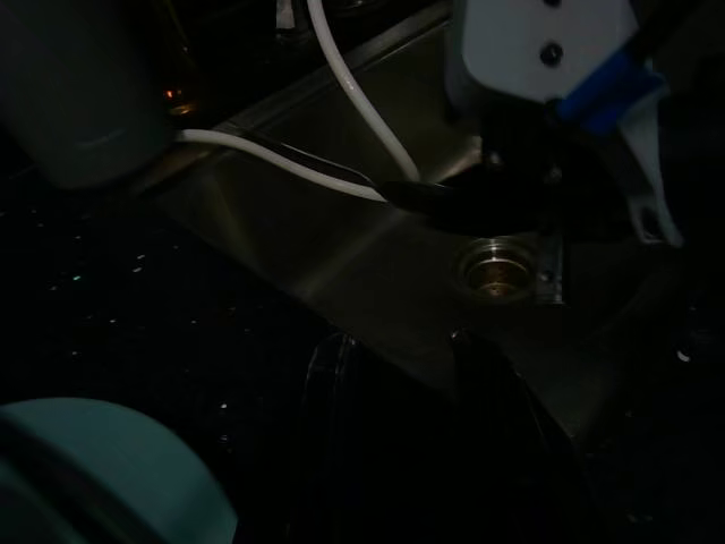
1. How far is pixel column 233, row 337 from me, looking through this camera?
19.8 centimeters
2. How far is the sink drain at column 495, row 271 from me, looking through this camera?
48.0 centimeters
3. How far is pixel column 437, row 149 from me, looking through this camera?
60.1 centimeters
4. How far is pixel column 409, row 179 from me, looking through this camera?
36.6 centimeters
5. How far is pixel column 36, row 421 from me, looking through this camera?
15.7 centimeters
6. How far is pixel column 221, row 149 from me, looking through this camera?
41.2 centimeters
